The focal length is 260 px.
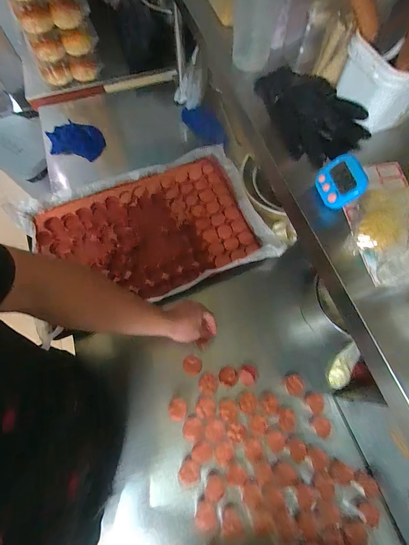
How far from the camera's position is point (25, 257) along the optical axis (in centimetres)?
34.4

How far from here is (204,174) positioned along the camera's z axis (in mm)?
785

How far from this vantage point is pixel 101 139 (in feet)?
2.818

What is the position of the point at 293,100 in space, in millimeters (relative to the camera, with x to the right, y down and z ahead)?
(174, -336, 502)

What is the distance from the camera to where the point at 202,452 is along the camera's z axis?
0.530m

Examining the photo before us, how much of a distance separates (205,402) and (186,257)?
1.172ft

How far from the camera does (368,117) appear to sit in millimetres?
422

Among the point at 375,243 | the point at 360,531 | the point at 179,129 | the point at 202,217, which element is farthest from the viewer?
the point at 179,129

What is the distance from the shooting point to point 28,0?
73.9 centimetres

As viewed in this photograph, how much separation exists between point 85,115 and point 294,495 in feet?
4.457

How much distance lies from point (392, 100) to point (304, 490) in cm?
72.6

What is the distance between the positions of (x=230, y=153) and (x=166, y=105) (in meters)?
0.487

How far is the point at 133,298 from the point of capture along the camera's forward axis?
0.441 metres

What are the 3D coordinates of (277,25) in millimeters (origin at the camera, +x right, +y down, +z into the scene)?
(146, -496, 516)

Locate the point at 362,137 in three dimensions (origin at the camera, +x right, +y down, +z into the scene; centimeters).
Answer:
(27.2, -23.4, 44.4)

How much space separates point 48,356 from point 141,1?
1146 millimetres

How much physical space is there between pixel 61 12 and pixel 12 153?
0.705 metres

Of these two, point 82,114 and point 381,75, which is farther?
point 82,114

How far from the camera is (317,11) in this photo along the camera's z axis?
47.7cm

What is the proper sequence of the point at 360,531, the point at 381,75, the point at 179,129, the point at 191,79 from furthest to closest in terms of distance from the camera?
the point at 179,129 > the point at 191,79 > the point at 360,531 > the point at 381,75

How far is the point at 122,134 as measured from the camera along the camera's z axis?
3.746 feet

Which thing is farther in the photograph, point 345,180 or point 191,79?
point 191,79

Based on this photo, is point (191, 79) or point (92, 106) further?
point (92, 106)
